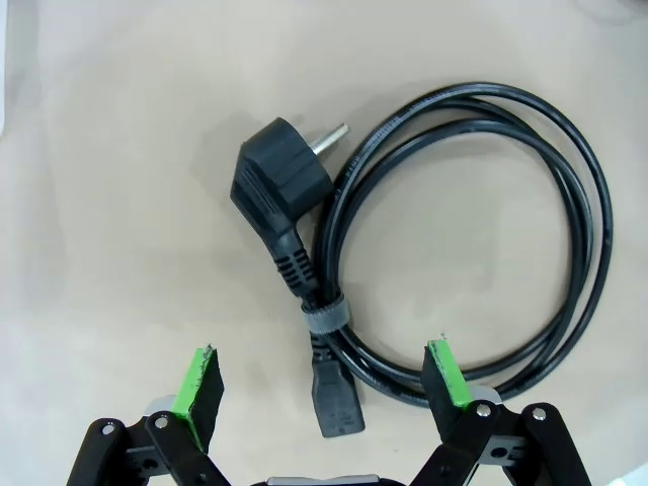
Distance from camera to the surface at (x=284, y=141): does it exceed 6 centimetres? yes
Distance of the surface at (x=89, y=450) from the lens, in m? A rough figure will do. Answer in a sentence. The surface at (x=89, y=450) lies at roughly 0.07 metres from the camera.
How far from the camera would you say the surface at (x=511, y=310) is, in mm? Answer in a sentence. The range from the camera to the surface at (x=511, y=310) is 174 millimetres.
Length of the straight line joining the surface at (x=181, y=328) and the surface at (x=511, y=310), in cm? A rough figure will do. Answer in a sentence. The segment joining the surface at (x=181, y=328) and the surface at (x=511, y=310) has a length of 17 centimetres.
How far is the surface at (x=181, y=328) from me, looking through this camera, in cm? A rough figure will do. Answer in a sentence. The surface at (x=181, y=328) appears at a camera distance of 18 centimetres.
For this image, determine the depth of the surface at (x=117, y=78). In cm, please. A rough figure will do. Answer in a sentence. The range from the camera to the surface at (x=117, y=78) is 15 centimetres.
